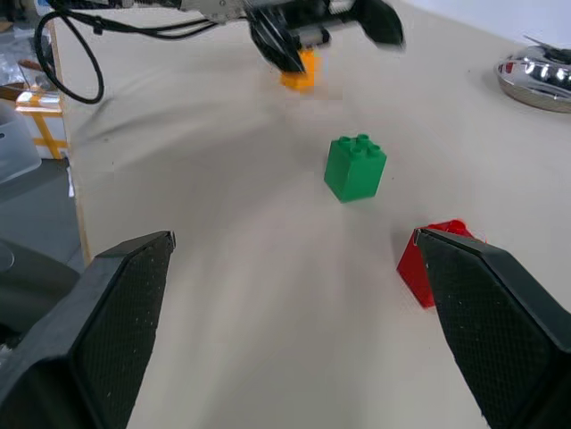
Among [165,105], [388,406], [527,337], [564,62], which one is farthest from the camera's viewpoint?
[564,62]

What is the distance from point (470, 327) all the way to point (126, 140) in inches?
12.43

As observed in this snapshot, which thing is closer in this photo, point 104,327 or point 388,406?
point 104,327

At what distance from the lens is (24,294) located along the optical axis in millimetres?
371

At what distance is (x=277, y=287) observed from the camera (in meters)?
0.21

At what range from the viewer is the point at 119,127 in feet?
1.10

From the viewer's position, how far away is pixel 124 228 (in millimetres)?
238

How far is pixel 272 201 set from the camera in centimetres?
26.7

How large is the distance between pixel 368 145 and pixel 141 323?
225mm

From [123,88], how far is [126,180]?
173 millimetres

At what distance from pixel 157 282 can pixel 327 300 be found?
0.13 meters

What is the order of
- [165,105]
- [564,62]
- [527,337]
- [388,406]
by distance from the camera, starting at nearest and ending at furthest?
[527,337] < [388,406] < [165,105] < [564,62]

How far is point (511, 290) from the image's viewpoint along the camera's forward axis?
0.07 meters

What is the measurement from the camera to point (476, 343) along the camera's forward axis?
0.240ft

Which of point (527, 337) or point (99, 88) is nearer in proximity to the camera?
point (527, 337)

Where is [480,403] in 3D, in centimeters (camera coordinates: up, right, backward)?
(-3.9, 4.2, -7.2)

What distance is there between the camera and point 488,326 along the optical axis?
0.07 m

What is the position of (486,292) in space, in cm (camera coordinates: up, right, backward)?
(-1.6, 4.2, -7.0)

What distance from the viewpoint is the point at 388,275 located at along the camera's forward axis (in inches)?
8.62

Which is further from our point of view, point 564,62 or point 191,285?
point 564,62

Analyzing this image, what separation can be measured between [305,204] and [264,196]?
32 mm

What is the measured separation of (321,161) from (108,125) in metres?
0.21

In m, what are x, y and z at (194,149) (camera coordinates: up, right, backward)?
(0.057, -0.074, -0.314)
